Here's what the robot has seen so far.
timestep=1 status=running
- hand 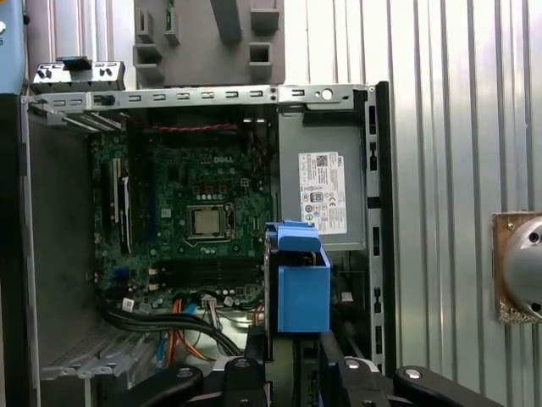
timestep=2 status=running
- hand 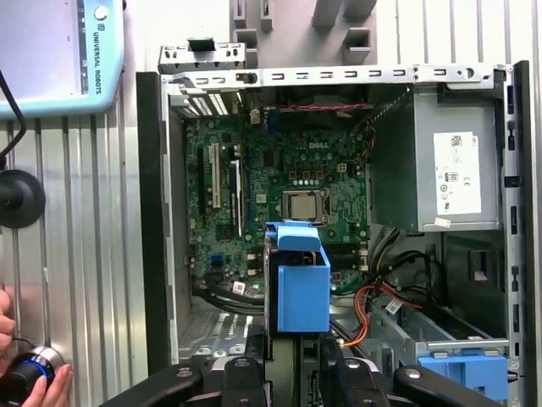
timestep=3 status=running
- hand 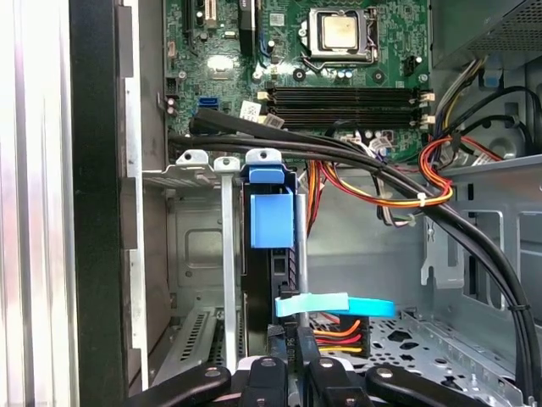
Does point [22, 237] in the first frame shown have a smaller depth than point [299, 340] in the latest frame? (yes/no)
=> no
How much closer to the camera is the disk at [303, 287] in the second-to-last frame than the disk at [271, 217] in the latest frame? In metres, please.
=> 0.04 m
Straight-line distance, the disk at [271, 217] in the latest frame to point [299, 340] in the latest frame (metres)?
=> about 0.06 m
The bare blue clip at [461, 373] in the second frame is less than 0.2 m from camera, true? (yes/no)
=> no
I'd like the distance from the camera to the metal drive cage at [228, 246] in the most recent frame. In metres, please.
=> about 0.16 m
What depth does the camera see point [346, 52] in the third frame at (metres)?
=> about 0.30 m
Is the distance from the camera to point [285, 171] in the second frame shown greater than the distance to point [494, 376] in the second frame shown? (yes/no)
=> yes
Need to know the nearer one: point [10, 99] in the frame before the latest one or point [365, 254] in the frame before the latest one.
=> point [10, 99] in the frame before the latest one
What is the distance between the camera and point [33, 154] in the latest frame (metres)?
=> about 0.30 m
